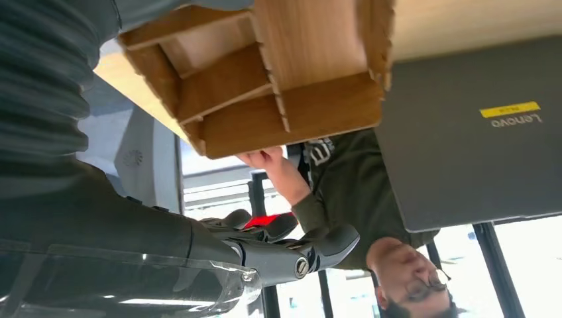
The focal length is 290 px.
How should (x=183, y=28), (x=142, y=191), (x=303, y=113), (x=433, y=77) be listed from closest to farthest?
1. (x=183, y=28)
2. (x=303, y=113)
3. (x=433, y=77)
4. (x=142, y=191)

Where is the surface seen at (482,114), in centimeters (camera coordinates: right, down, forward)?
(26.7, -6.3, 37.2)

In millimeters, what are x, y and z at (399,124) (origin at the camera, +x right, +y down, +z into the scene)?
(159, -51, 377)

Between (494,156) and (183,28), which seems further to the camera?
(494,156)

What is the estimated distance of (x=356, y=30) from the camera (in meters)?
0.268

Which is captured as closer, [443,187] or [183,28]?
[183,28]

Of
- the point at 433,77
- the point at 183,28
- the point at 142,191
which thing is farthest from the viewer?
the point at 142,191

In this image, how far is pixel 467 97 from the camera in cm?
38.6

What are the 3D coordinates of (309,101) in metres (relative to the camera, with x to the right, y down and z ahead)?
(0.031, -0.065, 0.302)

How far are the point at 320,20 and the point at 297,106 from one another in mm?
84

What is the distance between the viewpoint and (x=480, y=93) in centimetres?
38.7

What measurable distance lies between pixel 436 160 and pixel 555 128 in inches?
6.16

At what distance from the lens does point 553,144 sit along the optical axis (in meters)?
0.343

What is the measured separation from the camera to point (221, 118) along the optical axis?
1.054 ft

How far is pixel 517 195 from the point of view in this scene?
31.9cm

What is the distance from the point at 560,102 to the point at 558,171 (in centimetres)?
10.7

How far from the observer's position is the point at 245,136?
30.8cm

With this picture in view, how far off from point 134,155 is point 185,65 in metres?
1.182

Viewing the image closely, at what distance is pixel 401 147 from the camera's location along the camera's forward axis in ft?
1.185

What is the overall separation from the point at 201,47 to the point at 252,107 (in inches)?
3.15

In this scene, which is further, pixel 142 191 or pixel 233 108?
pixel 142 191

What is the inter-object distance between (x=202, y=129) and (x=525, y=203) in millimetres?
370

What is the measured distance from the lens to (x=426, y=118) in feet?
1.238
